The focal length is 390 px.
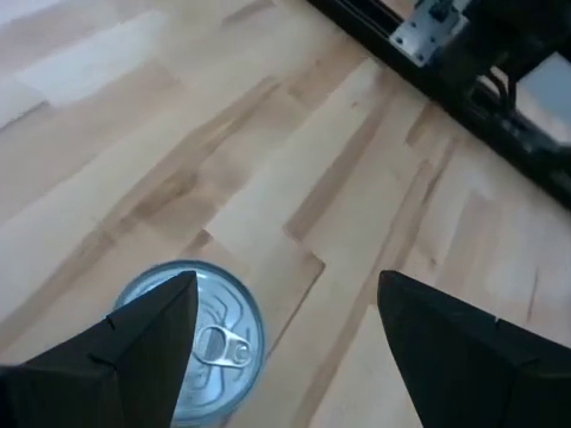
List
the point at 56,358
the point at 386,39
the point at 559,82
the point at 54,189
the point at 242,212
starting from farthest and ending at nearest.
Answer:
the point at 559,82
the point at 386,39
the point at 242,212
the point at 54,189
the point at 56,358

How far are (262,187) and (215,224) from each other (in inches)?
2.10

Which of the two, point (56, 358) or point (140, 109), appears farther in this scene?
point (140, 109)

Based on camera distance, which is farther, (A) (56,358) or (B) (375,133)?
(B) (375,133)

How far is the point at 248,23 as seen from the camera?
0.40m

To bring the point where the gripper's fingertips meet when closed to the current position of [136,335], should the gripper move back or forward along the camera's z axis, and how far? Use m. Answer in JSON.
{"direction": "back", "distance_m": 0.045}

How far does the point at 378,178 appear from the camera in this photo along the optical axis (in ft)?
1.21

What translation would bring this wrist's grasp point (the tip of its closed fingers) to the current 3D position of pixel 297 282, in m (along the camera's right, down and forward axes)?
(0.007, 0.029, 0.170)

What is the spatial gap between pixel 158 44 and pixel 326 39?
19.7 centimetres

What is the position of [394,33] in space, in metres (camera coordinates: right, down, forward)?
(0.126, -0.211, 0.461)

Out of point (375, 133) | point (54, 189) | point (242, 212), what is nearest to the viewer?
point (54, 189)

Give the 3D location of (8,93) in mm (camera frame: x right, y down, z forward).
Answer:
(-192, -84, 252)

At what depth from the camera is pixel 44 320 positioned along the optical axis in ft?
0.66

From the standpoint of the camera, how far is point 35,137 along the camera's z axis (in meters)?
0.25

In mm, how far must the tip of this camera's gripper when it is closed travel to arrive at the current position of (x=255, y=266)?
164

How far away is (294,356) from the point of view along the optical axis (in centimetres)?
25.3

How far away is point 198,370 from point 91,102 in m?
0.21

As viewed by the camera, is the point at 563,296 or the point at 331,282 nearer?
the point at 331,282

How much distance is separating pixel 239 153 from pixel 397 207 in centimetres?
15.4

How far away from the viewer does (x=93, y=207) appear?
0.792ft

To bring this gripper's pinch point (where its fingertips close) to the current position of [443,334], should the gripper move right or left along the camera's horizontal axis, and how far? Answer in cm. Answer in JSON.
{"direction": "right", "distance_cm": 3.0}

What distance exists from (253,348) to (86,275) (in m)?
0.11

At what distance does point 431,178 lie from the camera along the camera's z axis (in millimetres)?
400

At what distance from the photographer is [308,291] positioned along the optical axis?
28.0 centimetres

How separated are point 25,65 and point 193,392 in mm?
258

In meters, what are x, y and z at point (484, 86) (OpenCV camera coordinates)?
(0.243, -0.157, 0.490)

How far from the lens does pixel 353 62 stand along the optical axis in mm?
440
